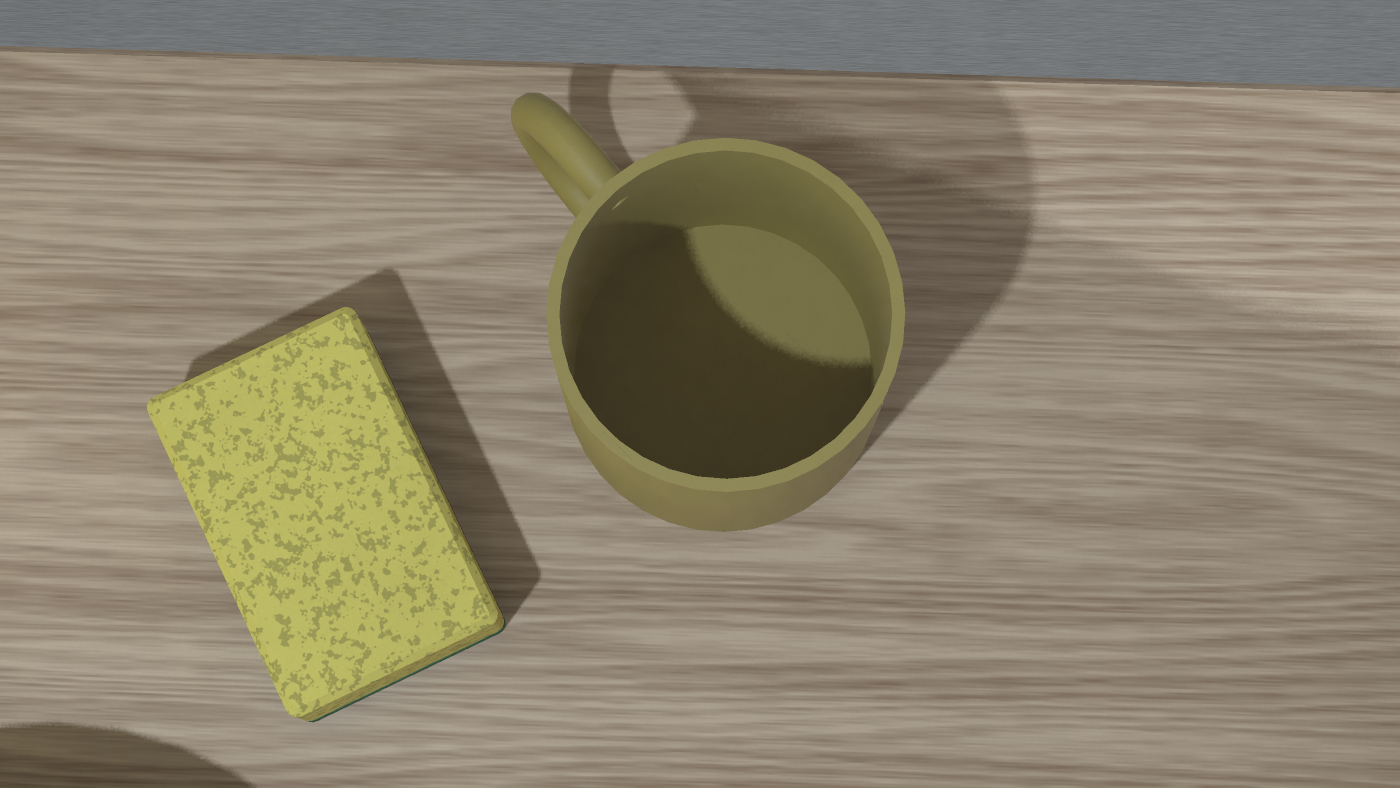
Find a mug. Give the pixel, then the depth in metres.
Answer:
[715,321], 0.822 metres

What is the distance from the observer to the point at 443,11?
4.827 feet

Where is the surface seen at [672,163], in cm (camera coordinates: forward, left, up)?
(74.2, 0.6, 5.3)

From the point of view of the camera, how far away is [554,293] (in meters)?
0.733

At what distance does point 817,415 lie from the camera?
818 millimetres

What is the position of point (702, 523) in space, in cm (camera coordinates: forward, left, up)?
(80.1, -0.1, -3.2)

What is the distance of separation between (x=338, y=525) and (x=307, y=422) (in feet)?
0.088

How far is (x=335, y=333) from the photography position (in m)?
0.790

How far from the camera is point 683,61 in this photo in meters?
1.468

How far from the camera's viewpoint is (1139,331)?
0.825m

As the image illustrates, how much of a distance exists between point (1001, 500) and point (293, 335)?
0.185 metres

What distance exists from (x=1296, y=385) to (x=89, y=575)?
0.313m

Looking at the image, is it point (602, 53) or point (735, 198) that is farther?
point (602, 53)

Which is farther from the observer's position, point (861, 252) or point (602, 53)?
point (602, 53)

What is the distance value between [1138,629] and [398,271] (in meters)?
0.211

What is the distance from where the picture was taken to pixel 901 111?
0.833 m

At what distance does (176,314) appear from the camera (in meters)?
0.826

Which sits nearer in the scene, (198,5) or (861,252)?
(861,252)
